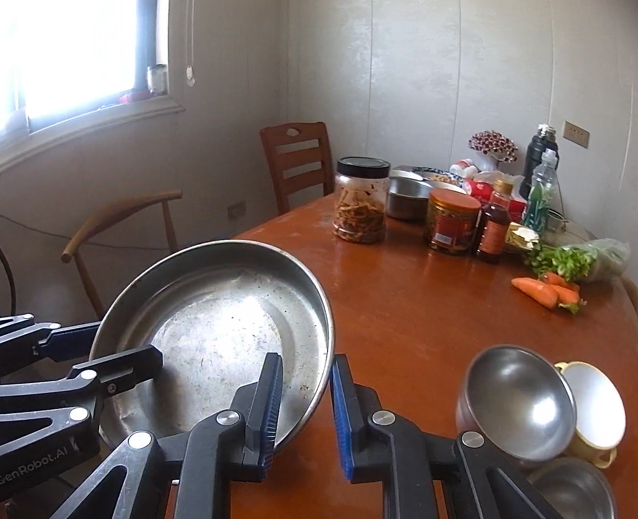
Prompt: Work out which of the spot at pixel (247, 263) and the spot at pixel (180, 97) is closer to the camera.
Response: the spot at pixel (247, 263)

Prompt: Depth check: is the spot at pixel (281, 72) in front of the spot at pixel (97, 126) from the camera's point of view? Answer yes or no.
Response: no

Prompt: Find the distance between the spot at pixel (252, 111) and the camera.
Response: about 1.250 m

